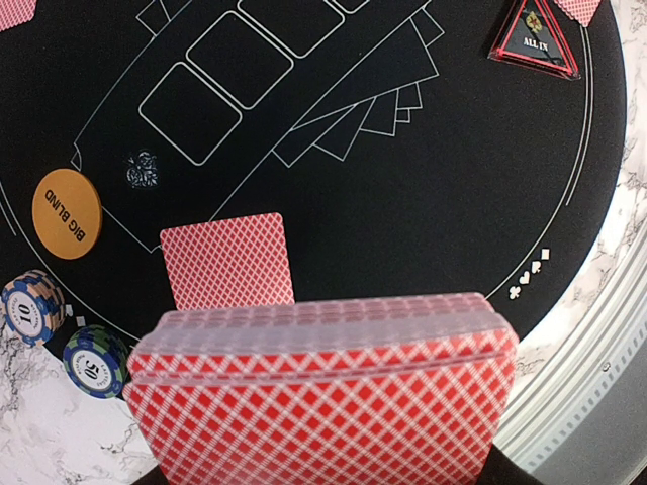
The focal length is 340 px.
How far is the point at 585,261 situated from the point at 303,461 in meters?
0.240

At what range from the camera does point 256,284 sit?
16.9 centimetres

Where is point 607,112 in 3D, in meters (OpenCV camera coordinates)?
(0.193, -0.095, 0.170)

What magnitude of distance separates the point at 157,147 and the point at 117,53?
0.058 m

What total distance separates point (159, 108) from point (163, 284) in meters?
0.089

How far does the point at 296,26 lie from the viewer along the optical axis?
141 millimetres

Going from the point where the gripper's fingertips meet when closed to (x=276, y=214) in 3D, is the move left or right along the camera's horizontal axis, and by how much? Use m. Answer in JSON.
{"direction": "left", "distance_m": 0.027}

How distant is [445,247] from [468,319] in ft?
0.437

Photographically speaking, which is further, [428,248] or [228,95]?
[428,248]

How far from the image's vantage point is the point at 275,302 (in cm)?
17.3

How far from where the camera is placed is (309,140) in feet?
0.512

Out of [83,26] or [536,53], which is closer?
[83,26]

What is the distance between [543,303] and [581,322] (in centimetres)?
5.9

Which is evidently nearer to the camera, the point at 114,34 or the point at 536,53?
the point at 114,34

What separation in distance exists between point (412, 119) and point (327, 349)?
0.144 metres

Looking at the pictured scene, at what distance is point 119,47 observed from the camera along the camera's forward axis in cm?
13.0

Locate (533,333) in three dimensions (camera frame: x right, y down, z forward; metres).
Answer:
(0.142, 0.059, 0.205)

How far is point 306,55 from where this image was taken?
0.477ft

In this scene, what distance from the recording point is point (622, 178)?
186mm

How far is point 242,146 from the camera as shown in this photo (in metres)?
0.152

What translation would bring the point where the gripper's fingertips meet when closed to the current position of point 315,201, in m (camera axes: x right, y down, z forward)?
(-0.008, -0.076, 0.070)

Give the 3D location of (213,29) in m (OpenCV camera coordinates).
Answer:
(-0.056, -0.107, 0.136)

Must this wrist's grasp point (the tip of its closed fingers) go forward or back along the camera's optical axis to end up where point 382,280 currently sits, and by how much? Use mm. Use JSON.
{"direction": "forward", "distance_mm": 85}

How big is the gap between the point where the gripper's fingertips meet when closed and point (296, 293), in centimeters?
8.8

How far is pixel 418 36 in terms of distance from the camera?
14.9 centimetres
